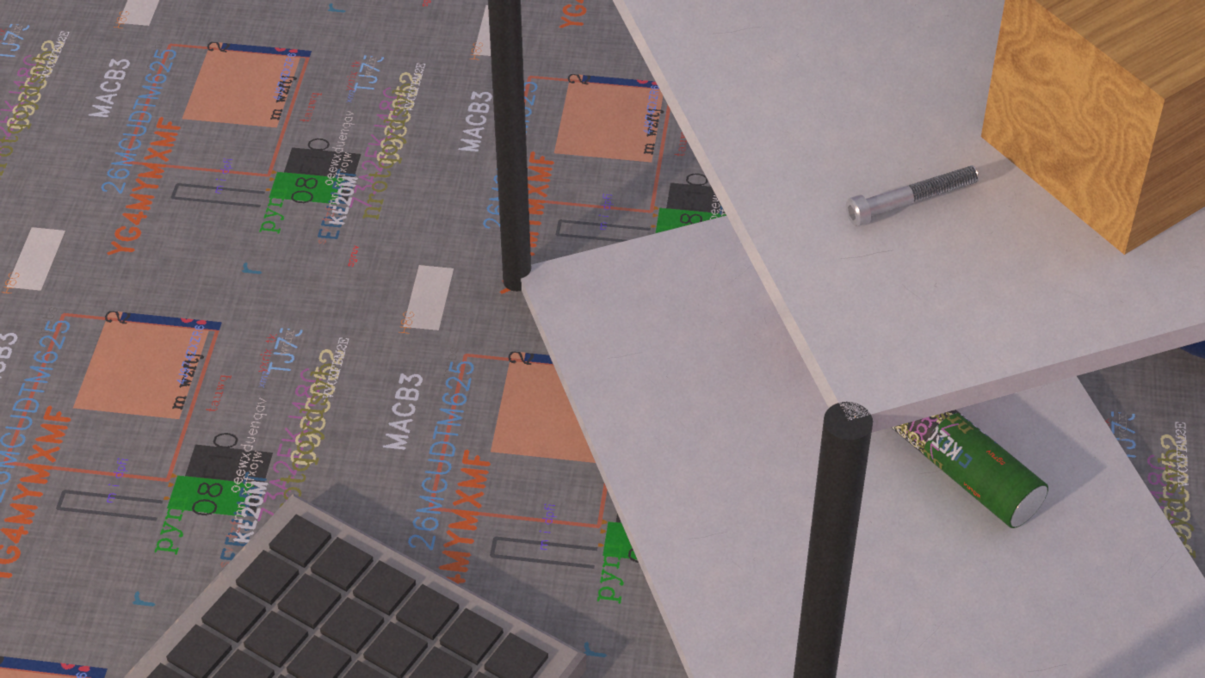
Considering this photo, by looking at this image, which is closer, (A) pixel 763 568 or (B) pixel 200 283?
(A) pixel 763 568

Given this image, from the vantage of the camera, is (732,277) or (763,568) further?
(732,277)

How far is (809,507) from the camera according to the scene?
81.5 cm

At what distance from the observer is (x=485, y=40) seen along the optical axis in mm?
998

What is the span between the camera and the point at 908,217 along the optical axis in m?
0.573

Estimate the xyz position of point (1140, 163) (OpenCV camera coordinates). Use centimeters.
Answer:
(13.3, -4.4, 54.2)

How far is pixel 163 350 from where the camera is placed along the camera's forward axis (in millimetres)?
876

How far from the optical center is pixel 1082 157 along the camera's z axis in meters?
0.560

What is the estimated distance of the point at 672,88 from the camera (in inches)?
23.86

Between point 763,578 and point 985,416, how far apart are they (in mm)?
117

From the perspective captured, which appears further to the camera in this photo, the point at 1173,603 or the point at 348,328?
the point at 348,328

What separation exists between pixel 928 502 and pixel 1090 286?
0.885ft

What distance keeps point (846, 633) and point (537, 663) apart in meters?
0.111

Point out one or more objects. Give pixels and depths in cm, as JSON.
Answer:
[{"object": "bolt", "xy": [908, 194], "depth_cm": 57.1}]

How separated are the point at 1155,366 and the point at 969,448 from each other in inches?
4.29

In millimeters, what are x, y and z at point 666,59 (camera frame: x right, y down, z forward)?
(18, -78, 614)

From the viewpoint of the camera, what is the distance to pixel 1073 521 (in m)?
0.810

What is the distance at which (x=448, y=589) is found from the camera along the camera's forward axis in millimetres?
783
